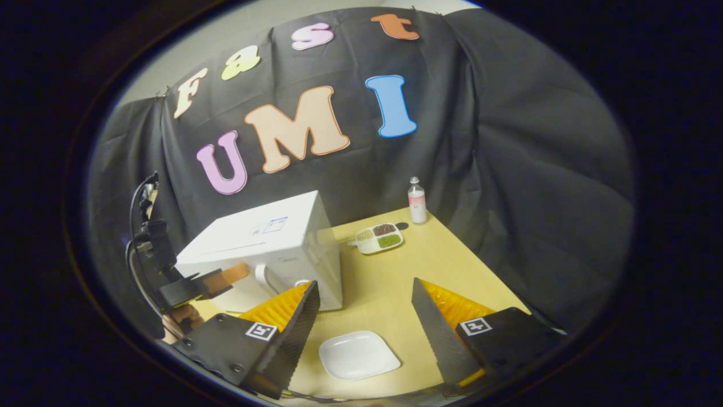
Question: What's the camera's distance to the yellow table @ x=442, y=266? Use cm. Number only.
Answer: 42.9

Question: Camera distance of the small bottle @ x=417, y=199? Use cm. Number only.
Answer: 61.3

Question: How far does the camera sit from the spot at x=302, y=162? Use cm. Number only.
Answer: 67.3

